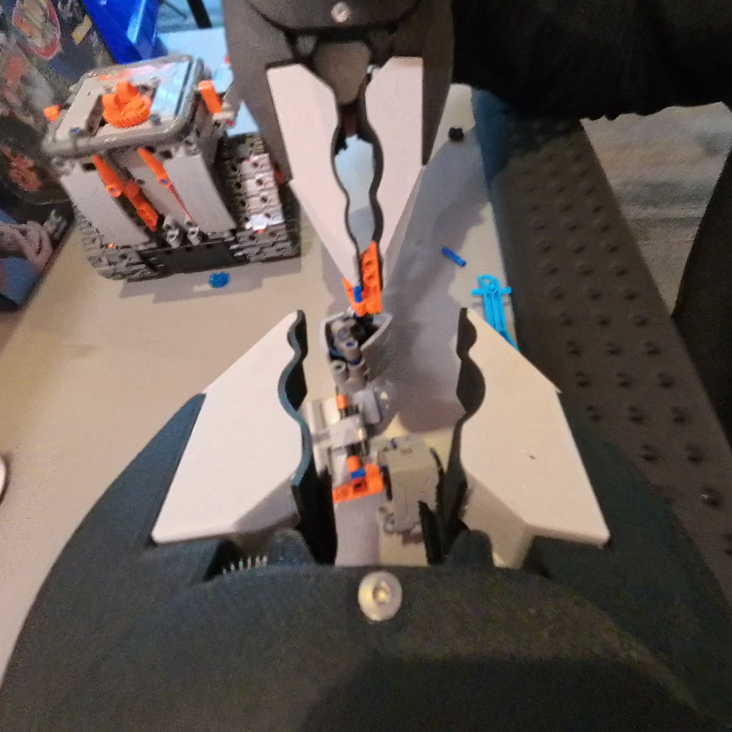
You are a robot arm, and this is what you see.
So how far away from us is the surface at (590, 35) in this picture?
24.2 centimetres
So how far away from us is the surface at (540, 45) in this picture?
24.5 centimetres
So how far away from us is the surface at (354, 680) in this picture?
4.4 centimetres
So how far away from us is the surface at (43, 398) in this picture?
27.2 centimetres
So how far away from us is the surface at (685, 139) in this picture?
140.4 centimetres
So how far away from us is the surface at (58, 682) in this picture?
4.9 centimetres
